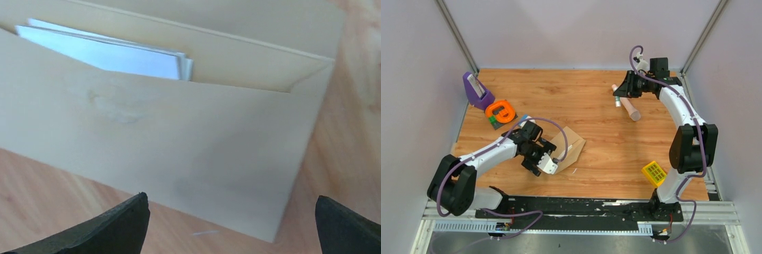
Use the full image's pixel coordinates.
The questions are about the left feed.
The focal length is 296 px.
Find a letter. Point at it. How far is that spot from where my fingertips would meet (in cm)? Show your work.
Where the fingertips would meet: pixel (231, 201), depth ≈ 14.9 cm
Letter: pixel (111, 55), depth ≈ 15.1 cm
Forward = object depth - fingertip depth = 15.1 - 14.9 = 0.2 cm
Right of the fingertips ≈ -6.2 cm
Down from the fingertips ≈ -7.5 cm
Total distance = sqrt(forward^2 + right^2 + down^2) = sqrt(0.2^2 + (-6.2)^2 + (-7.5)^2) = 9.7 cm
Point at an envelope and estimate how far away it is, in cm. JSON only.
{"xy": [145, 150], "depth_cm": 17.6}
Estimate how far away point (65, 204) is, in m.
0.23
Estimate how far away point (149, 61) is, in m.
0.15
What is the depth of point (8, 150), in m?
0.22
